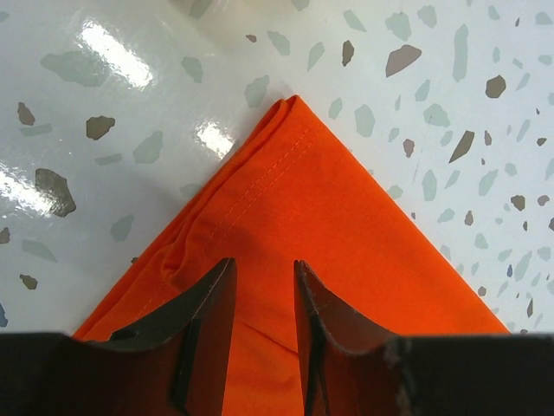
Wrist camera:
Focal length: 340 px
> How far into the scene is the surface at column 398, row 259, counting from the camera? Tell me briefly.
Roughly 21.4 cm.
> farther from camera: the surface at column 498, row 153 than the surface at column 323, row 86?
yes
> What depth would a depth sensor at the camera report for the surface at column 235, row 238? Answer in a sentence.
It's roughly 16.7 cm from the lens.
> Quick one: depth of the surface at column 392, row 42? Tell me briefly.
18.5 cm, roughly.
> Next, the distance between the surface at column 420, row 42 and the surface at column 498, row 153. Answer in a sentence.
I'd say 10.2 cm.
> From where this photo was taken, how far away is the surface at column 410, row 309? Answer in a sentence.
That's 22.9 cm.
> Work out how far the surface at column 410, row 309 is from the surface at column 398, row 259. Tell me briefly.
About 4.2 cm apart.
